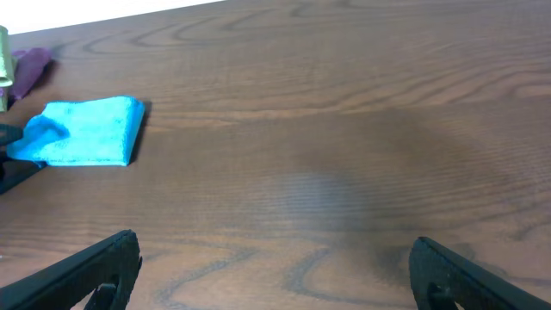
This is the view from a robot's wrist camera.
The depth of the purple cloth at (31, 63) is 54.1 centimetres.
Comparing the surface at (206, 118) with the surface at (197, 39), the nearer to the camera is the surface at (206, 118).
The surface at (18, 171) has a depth from the camera of 39.3 centimetres.
The surface at (306, 156) appears at a camera distance of 35.4 centimetres.
The surface at (534, 50) sits 38.6 centimetres from the camera.
